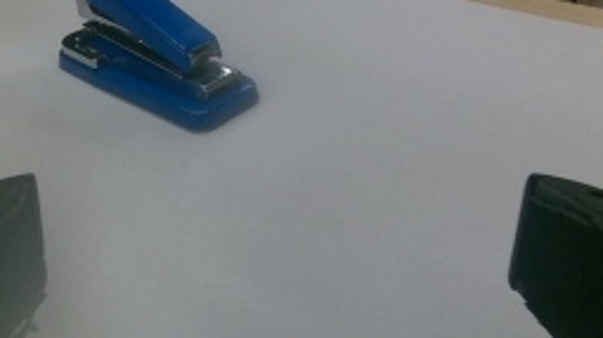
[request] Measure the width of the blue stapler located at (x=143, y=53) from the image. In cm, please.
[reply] 5.6 cm
